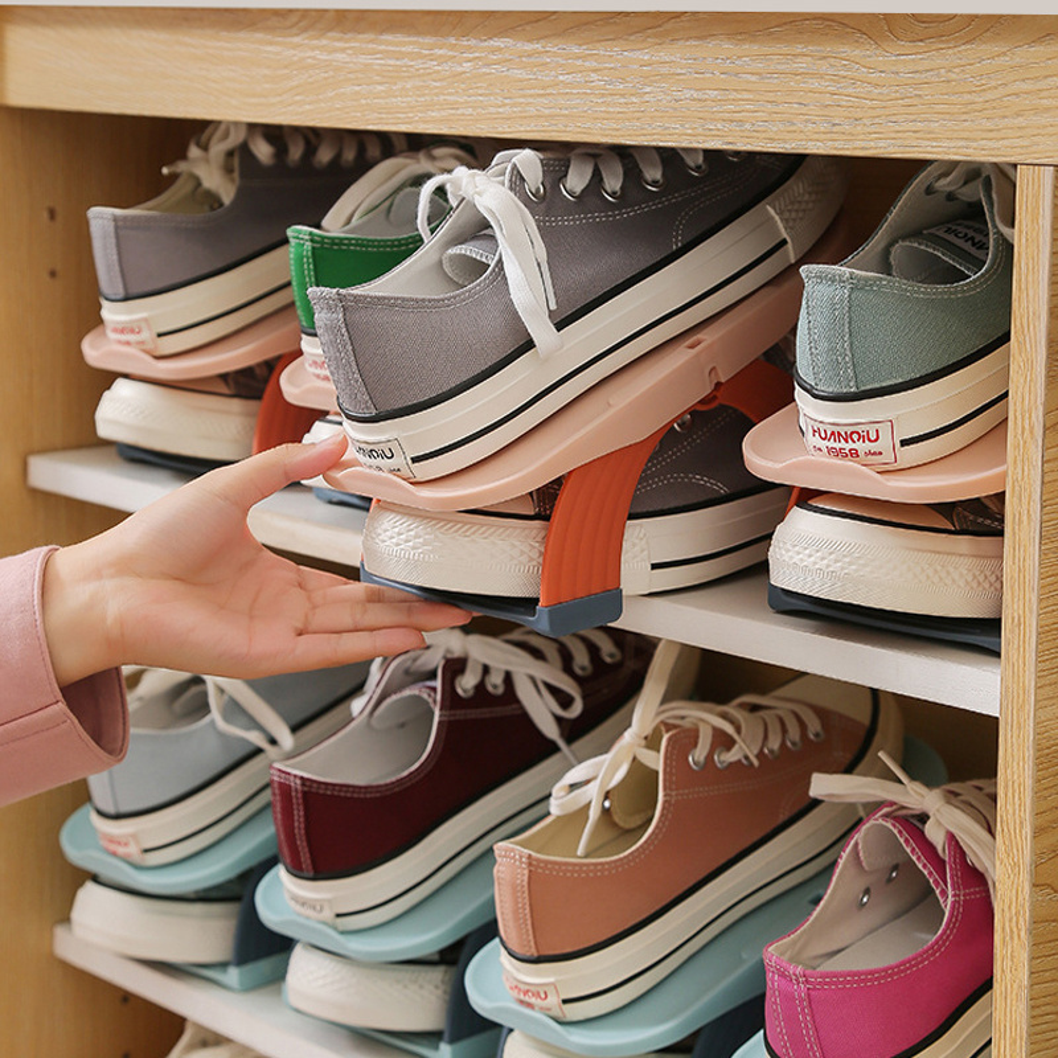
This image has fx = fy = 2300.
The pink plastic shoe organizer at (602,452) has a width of 80 mm.
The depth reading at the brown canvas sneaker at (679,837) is 990 mm.
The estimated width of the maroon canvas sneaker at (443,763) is 101 mm.
